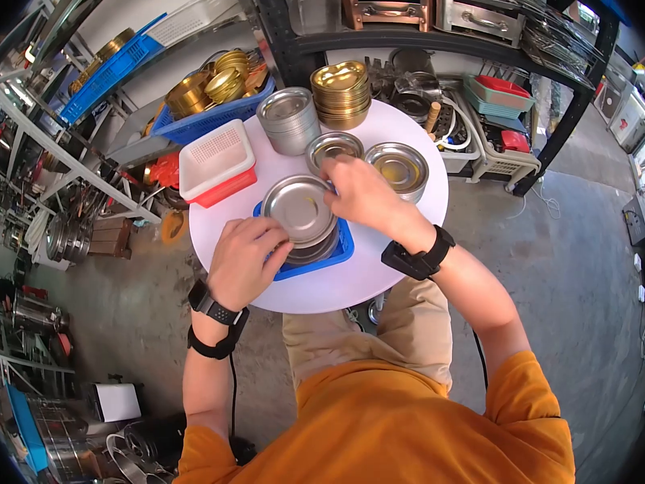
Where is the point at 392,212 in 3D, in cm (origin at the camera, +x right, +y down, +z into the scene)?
(8.0, -3.4, 27.5)

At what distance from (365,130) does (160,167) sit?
4.221 feet

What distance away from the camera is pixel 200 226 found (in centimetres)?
51.5

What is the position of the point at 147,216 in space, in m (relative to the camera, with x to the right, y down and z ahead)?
(-1.206, -0.176, 1.394)

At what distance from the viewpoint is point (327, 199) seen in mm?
339

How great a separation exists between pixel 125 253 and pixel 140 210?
1.578ft

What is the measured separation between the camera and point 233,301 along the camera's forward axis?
0.911 feet

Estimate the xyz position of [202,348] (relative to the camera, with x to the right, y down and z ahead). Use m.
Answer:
(-0.160, 0.143, 0.281)

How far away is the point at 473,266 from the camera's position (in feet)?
0.868

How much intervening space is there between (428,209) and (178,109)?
952mm

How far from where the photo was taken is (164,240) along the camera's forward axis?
1441 millimetres

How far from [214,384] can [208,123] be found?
91.2 cm

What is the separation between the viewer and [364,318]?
101.1 cm

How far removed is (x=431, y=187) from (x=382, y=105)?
11.50 inches

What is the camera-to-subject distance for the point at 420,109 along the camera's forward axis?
0.740m

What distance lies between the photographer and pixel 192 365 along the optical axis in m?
0.283

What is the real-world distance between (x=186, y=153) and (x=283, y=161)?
0.243 meters

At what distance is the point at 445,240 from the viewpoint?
263mm
